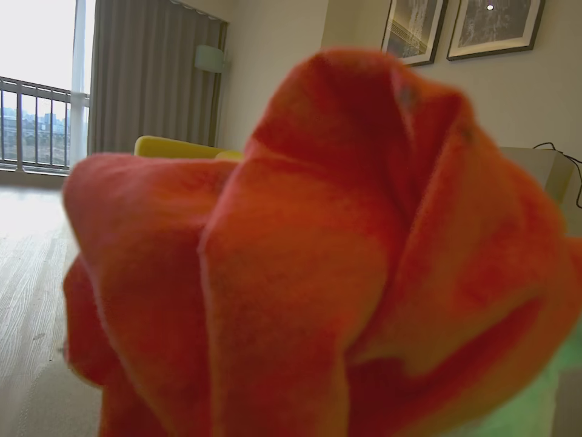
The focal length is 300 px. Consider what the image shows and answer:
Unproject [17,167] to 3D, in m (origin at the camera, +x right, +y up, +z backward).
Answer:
(-2.544, 0.479, -2.854)

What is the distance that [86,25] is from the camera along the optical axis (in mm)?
2876

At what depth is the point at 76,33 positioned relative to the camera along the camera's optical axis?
285.0 centimetres

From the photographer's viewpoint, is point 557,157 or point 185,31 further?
point 185,31

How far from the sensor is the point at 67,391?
1.245 feet

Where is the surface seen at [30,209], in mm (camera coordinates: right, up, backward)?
(-1856, 67, -2187)

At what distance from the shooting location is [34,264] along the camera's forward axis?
4.625 ft

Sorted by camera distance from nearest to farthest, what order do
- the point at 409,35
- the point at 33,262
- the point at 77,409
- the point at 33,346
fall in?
the point at 77,409
the point at 33,346
the point at 33,262
the point at 409,35

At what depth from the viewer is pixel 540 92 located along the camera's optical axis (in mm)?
1177

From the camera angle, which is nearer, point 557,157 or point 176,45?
point 557,157

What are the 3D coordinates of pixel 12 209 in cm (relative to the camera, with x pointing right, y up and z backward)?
(-192.5, 6.1, -211.9)

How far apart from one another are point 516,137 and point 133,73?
3313 millimetres

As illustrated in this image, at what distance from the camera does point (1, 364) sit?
0.822m

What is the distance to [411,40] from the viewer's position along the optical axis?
5.696ft

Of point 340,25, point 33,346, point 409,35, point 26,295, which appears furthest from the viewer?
point 340,25

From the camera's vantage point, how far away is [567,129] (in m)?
1.098

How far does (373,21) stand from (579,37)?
4.050ft

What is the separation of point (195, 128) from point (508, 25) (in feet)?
10.031

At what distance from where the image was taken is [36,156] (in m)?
2.952

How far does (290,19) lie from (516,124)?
1.884 m

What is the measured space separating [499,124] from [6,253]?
2.378 meters

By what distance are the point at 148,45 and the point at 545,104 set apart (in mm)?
3363
